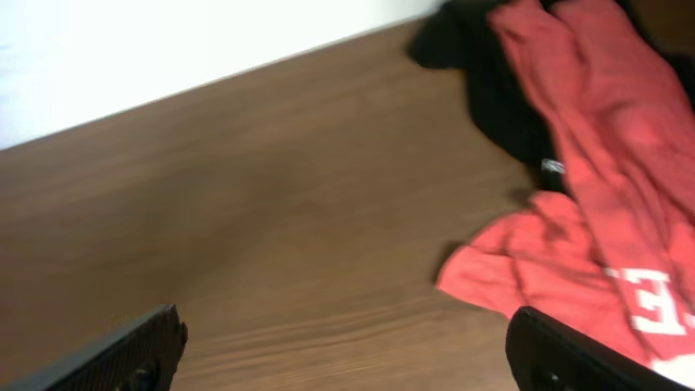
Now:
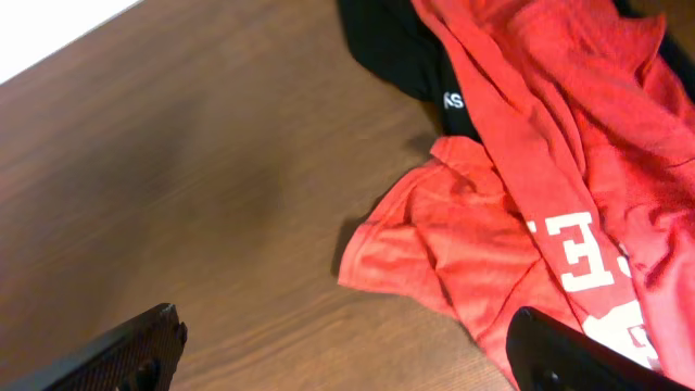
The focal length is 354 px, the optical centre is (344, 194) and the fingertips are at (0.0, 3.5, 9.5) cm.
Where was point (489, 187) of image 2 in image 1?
[577, 237]
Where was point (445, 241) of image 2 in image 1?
[533, 273]
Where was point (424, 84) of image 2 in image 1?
[530, 151]
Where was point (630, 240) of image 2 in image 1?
out of view
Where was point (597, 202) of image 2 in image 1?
[675, 266]
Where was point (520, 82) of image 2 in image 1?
[613, 163]
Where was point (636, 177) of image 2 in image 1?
out of view
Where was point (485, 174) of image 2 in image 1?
[576, 226]
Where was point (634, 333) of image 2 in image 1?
out of view
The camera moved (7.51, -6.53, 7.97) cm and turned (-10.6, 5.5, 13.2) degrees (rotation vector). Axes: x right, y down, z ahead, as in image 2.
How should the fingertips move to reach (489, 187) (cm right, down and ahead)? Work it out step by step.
In image 1: (577, 237)
Lens distortion: small
Corrected for the turn = (577, 237) rotated by (10.6, -5.5, -13.2) degrees = (529, 123)
Parallax in y = 123 - 187 = -64 px
Pixels from centre = 123 - 194 = -71 px
Depth = (focal length * move down - pixels from centre * move ahead) / parallax = (354 * (-6.53) - (-71) * 7.97) / (-64) = (-2311.62 - (-565.87)) / (-64) = -1745.75 / (-64) = 27.3 cm
Right of the camera = (x - centre x) * depth / focal length = (489 - 344) * 27.3 / 354 = 11.2 cm
Down from the camera = (y - centre y) * depth / focal length = (187 - 194) * 27.3 / 354 = -0.5 cm
Offset = (right, down, depth) - fingertips = (11.2, -0.5, 27.3) - (0.0, 3.5, 9.5) = (11.2, -4.0, 17.8) cm
Would closing now pinch that exact spot? no
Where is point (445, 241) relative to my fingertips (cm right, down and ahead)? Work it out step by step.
In image 1: (533, 273)
Lens distortion: small
Corrected for the turn = (533, 273) rotated by (10.6, -5.5, -13.2) degrees = (494, 166)
Parallax in y = 166 - 241 = -75 px
Pixels from centre = 166 - 194 = -28 px
Depth = (focal length * move down - pixels from centre * move ahead) / parallax = (354 * (-6.53) - (-28) * 7.97) / (-75) = (-2311.62 - (-223.16)) / (-75) = -2088.46 / (-75) = 27.8 cm
Right of the camera = (x - centre x) * depth / focal length = (445 - 344) * 27.8 / 354 = 7.9 cm
Down from the camera = (y - centre y) * depth / focal length = (241 - 194) * 27.8 / 354 = 3.7 cm
Offset = (right, down, depth) - fingertips = (7.9, 3.7, 27.8) - (0.0, 3.5, 9.5) = (7.9, 0.2, 18.3) cm
Would closing now pinch that exact spot? no
